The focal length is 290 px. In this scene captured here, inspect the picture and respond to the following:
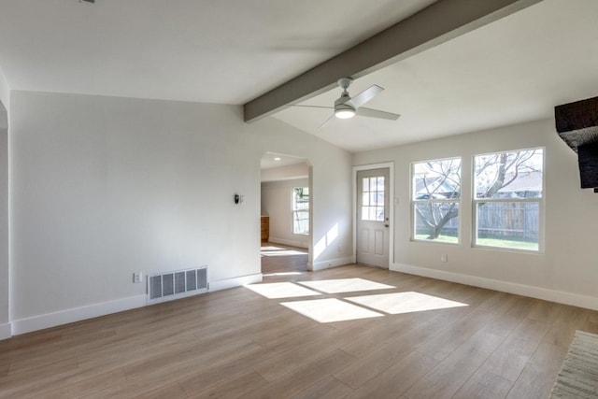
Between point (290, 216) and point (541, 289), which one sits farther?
point (290, 216)

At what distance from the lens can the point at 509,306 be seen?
12.1 ft

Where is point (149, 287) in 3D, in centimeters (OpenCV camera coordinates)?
(-198, 116, 380)

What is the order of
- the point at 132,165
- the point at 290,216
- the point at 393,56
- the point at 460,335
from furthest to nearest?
the point at 290,216 → the point at 132,165 → the point at 460,335 → the point at 393,56

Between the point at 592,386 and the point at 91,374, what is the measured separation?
3808 mm

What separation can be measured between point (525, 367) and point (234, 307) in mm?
2995

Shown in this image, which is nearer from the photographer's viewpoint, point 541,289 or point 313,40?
point 313,40

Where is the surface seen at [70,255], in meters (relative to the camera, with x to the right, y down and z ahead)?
(-2.58, 0.63, 3.27)

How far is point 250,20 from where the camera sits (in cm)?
220

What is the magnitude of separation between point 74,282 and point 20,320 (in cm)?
55

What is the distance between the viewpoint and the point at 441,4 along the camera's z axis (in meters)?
2.09

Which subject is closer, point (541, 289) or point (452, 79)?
point (452, 79)

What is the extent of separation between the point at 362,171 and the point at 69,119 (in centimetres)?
499

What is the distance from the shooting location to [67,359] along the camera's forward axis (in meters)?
2.54

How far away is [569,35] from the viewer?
2285 mm

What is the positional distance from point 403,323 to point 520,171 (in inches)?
117

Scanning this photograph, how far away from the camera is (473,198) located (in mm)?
4695

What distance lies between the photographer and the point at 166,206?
13.0ft

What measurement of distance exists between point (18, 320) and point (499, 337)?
490cm

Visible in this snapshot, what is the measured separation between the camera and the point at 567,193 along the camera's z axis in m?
3.77

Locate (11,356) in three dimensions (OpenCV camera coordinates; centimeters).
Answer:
(-257, 140, 258)

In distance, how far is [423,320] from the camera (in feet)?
10.8

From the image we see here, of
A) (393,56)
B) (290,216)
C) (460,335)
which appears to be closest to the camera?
(393,56)
